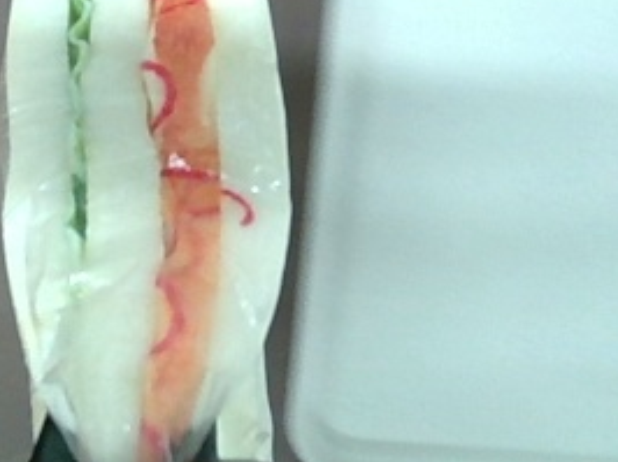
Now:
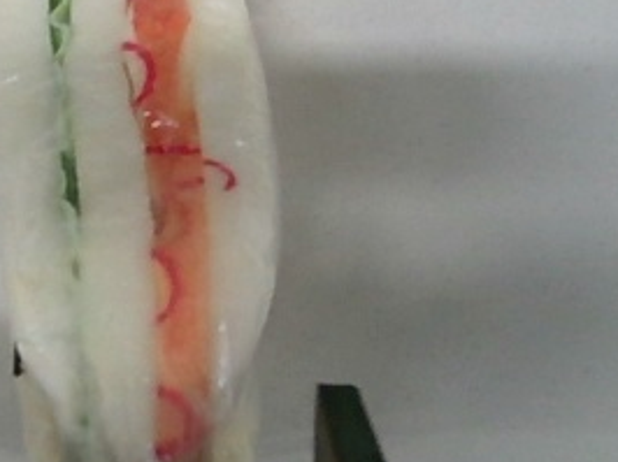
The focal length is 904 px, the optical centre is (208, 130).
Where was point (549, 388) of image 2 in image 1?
out of view
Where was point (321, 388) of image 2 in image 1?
on the gripper
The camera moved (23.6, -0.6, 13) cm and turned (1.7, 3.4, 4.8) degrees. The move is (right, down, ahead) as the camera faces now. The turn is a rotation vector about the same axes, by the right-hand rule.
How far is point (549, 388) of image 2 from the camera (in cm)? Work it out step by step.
Same point in image 1: out of view, so can't triangulate
Estimated depth ≈ 24.3 cm
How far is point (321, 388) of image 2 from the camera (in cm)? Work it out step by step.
Same point in image 1: it moves with the camera, so can't triangulate
Estimated depth ≈ 14.9 cm
